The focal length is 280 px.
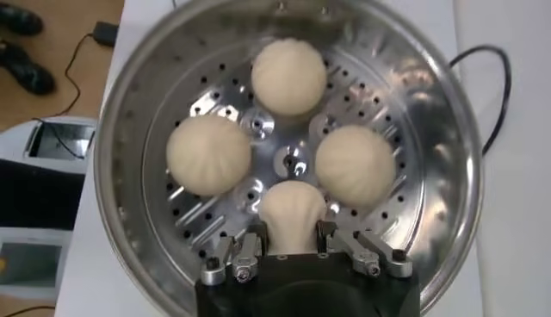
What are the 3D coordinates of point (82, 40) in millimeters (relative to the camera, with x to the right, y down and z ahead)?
(-880, -555, 1262)

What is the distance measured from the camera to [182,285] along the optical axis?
0.23m

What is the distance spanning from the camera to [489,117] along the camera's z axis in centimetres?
44.4

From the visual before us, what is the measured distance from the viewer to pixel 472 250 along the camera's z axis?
45.2cm

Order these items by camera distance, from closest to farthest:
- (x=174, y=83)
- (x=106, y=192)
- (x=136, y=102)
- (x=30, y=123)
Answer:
(x=106, y=192), (x=136, y=102), (x=174, y=83), (x=30, y=123)

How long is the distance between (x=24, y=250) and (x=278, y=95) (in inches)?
37.48

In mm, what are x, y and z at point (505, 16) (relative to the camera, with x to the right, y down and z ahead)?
(422, -272, 520)

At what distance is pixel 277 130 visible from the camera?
0.29m

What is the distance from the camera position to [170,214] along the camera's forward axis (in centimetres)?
26.7

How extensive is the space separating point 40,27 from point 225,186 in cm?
153.3

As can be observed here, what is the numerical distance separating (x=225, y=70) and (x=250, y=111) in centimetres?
5.4

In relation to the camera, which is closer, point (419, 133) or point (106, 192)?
point (106, 192)

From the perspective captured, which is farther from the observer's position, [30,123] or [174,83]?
[30,123]

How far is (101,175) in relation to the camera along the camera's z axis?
0.667ft

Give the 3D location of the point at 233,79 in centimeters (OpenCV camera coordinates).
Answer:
(-4.7, -9.0, 30.5)

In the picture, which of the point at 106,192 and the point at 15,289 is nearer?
the point at 106,192

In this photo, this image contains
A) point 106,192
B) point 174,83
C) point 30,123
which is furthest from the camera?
point 30,123

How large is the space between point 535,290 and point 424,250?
1.199ft

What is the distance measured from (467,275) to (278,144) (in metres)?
0.39

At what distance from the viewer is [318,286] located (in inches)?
5.46

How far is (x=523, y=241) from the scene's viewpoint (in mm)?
457

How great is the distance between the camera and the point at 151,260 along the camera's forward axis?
21.5 centimetres

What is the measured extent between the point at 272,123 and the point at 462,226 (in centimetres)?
19.0
